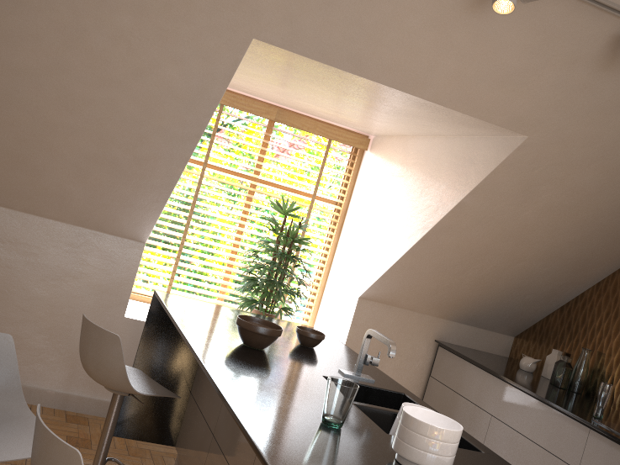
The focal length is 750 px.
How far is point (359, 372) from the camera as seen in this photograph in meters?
3.23

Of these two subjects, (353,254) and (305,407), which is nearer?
(305,407)

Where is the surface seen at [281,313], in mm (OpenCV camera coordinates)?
(-185, 518, 4809)

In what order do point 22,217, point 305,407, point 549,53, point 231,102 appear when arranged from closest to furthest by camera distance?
point 305,407 < point 549,53 < point 22,217 < point 231,102

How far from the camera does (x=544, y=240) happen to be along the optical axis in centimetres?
441

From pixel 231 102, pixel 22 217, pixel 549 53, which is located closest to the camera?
pixel 549 53

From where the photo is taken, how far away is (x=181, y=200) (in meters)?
5.04

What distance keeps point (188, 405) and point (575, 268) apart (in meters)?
2.48

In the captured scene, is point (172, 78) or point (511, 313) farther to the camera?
point (511, 313)

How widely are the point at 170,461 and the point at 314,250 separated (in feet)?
6.17

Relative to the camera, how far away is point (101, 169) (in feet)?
12.8

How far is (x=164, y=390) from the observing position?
3236 millimetres

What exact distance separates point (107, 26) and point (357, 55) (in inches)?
42.7

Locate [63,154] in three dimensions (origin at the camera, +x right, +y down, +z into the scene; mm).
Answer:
(-1274, -404, 3799)

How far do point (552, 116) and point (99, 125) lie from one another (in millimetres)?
2185

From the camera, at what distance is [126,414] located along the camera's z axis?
155 inches

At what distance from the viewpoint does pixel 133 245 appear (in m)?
4.44

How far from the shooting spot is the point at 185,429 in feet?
13.0

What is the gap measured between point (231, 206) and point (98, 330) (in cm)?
228

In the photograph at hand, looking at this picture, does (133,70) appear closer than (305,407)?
No

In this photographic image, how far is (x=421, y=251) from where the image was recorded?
4515mm

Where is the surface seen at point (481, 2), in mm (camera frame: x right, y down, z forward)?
(696, -932, 3017)

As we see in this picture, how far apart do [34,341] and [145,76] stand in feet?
6.14
